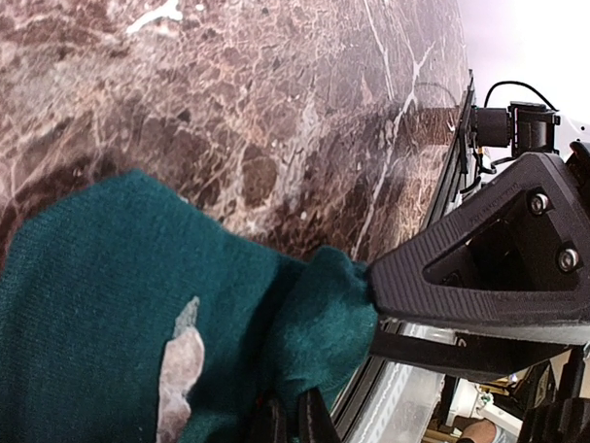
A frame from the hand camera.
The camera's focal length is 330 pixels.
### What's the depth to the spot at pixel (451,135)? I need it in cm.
35.0 cm

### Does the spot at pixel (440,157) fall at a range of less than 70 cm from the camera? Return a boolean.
true

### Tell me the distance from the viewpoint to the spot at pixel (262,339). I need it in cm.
9.1 cm

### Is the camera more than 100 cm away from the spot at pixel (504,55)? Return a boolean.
false

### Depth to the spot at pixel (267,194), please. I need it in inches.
3.8 in

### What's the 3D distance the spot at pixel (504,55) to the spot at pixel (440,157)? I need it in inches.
18.2 in

